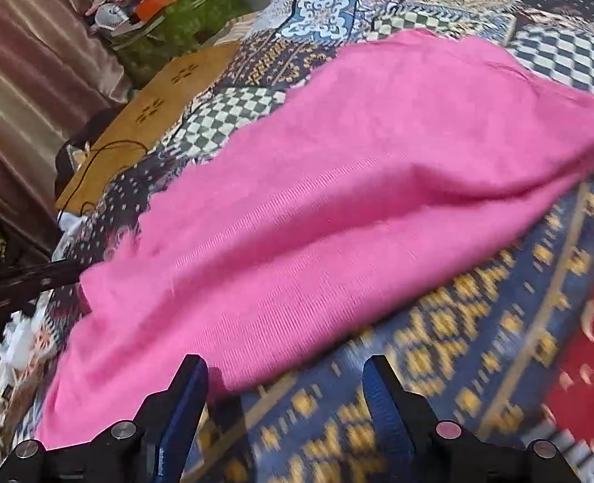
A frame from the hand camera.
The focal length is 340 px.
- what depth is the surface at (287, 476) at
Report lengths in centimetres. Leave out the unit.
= 9.5
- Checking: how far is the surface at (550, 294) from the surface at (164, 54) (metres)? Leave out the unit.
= 1.686
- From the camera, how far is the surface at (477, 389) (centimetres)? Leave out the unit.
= 10.3
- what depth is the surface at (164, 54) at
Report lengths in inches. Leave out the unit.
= 52.9
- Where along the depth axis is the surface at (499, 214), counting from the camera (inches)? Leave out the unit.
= 5.0
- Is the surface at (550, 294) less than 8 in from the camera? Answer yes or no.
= Yes
